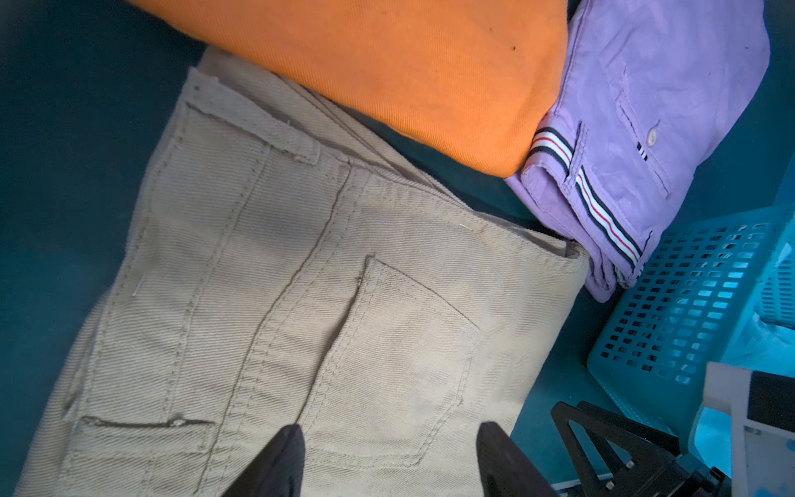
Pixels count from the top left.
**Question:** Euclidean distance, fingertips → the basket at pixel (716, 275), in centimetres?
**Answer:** 33.4 cm

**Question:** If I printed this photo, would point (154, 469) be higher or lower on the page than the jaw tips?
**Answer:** lower

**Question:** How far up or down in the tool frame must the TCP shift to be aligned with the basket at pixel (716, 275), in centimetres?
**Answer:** 4.1 cm down

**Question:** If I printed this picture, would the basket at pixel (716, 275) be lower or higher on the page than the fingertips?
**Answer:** higher

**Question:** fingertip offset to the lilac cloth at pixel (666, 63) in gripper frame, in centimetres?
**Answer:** 24.0 cm to the right, 11.9 cm up and 22.6 cm forward

